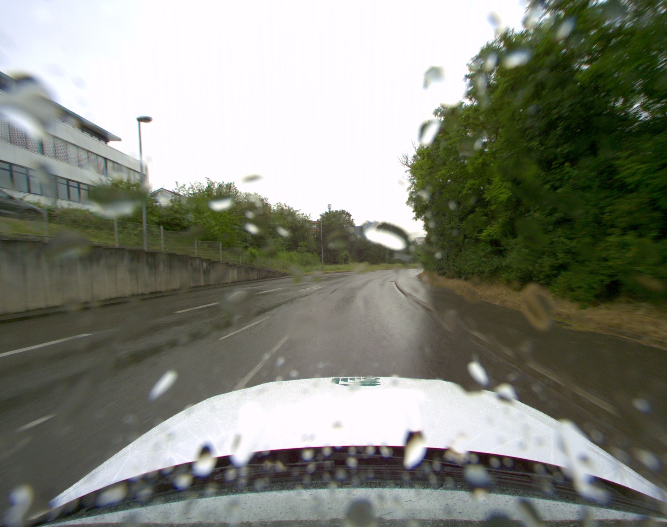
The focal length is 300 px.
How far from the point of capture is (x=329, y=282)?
23278 mm

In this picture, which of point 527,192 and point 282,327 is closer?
point 282,327

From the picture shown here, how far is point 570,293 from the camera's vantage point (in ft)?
22.4

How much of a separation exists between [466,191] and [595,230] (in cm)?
1006

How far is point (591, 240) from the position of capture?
6.76 m

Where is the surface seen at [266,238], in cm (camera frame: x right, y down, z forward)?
(-741, -275, 3406)

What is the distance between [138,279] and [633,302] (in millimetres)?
16697

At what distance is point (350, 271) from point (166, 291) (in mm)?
33720

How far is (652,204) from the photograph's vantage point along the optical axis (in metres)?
5.71

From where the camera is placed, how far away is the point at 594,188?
22.4 ft

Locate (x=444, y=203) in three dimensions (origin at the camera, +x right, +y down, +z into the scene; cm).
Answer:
(772, -414, 2040)

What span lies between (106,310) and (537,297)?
45.2 feet

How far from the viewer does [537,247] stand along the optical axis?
8.62 m

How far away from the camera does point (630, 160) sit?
5763 mm

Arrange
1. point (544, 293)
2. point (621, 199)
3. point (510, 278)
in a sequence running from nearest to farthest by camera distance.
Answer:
point (621, 199), point (544, 293), point (510, 278)

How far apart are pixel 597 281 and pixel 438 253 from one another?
14.4 m

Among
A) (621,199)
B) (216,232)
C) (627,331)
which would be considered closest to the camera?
(627,331)

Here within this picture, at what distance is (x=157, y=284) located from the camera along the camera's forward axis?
48.4 ft

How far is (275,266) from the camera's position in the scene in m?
28.7

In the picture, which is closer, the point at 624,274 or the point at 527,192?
the point at 624,274

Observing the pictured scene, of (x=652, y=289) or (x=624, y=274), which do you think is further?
(x=624, y=274)

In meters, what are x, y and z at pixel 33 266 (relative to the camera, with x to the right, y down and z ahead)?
(-9.22, 0.11, 9.86)

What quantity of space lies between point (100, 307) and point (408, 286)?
47.5ft
